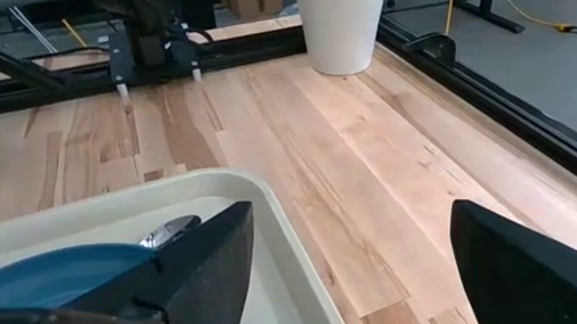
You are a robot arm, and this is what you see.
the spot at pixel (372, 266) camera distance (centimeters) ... 35.1
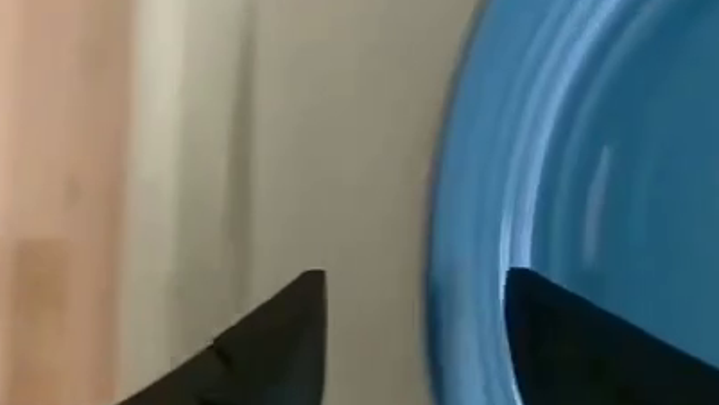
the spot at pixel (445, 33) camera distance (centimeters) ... 12.6
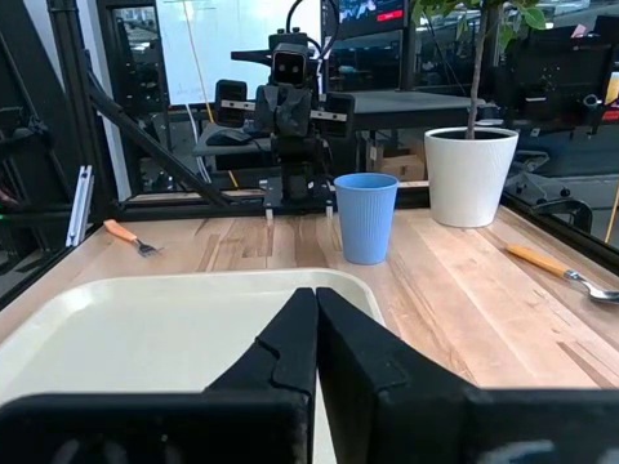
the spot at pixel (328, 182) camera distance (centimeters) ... 79.6
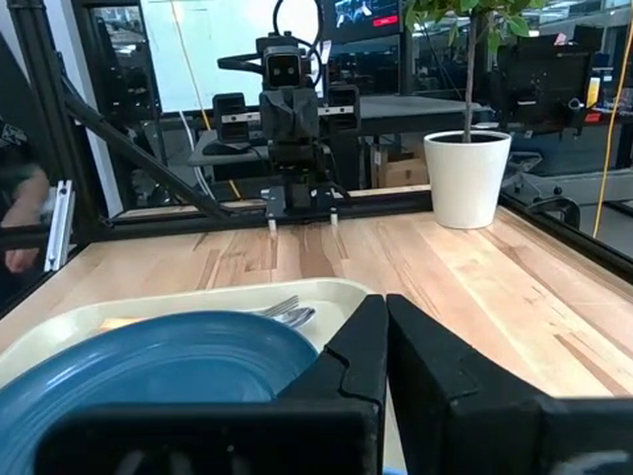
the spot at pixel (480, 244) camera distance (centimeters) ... 60.2
